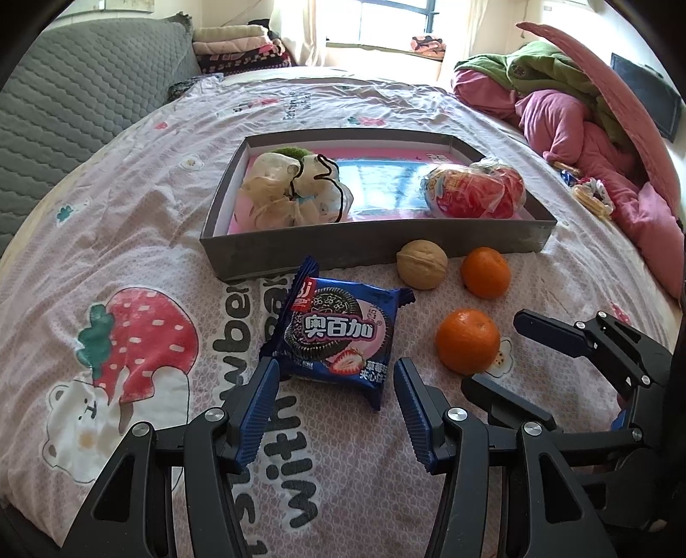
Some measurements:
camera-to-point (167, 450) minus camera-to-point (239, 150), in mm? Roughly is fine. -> -199 mm
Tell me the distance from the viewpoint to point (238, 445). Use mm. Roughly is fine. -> 68 mm
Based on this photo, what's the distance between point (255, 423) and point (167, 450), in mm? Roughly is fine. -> 34 mm
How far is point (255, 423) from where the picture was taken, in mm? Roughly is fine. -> 83 mm
